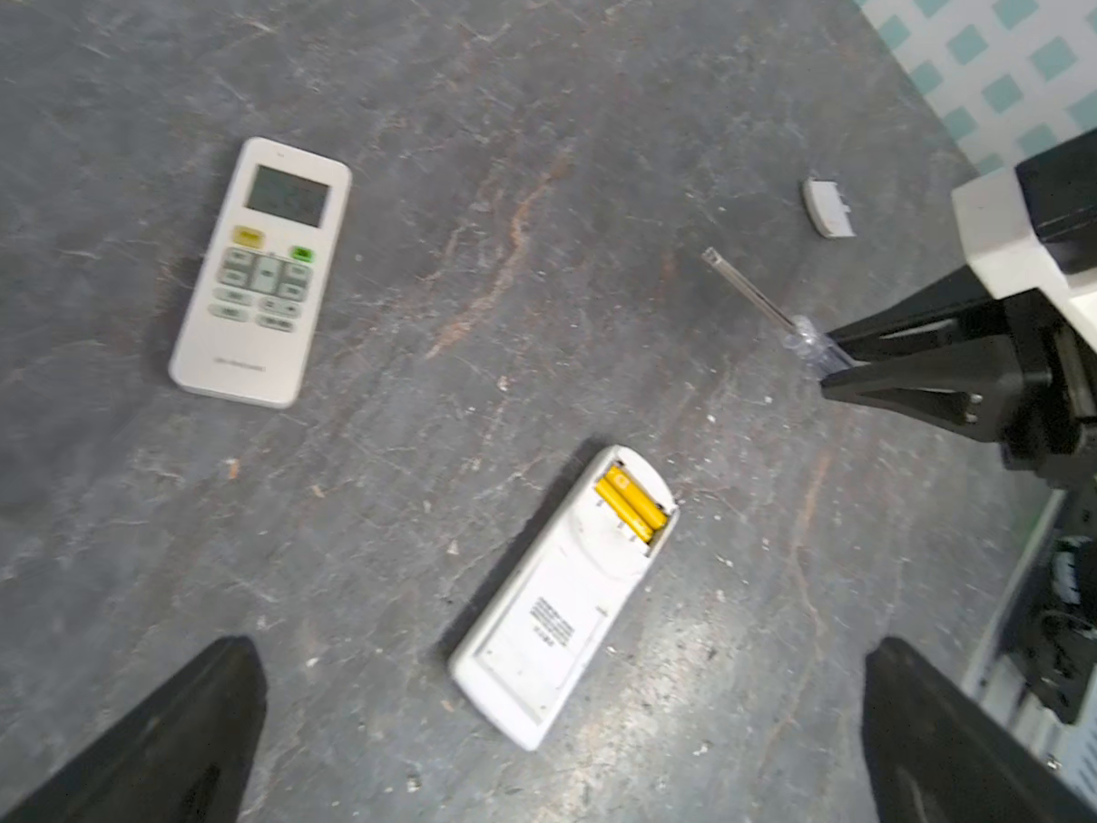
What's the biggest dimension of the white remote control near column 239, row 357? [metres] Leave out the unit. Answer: 0.130
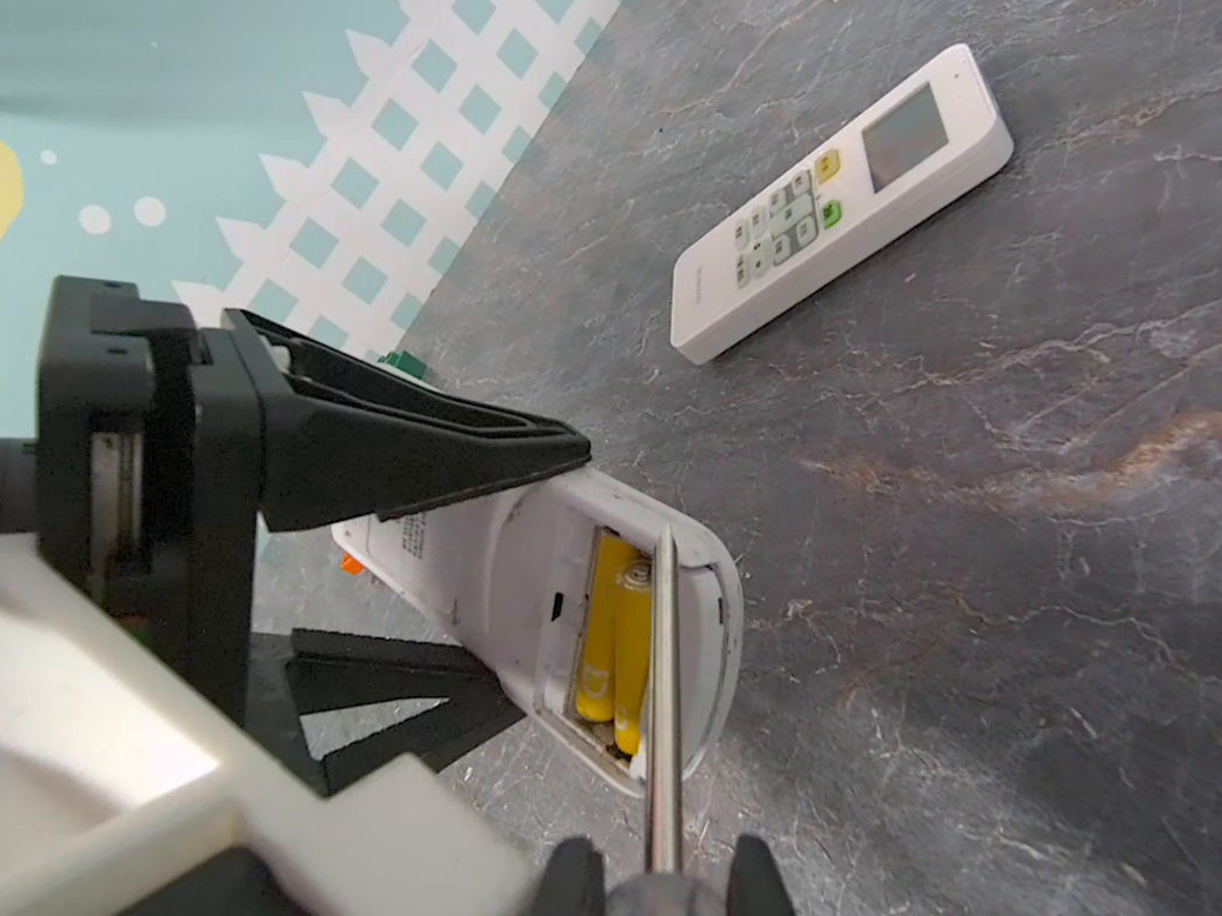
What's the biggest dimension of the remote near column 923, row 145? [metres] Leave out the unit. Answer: 0.131
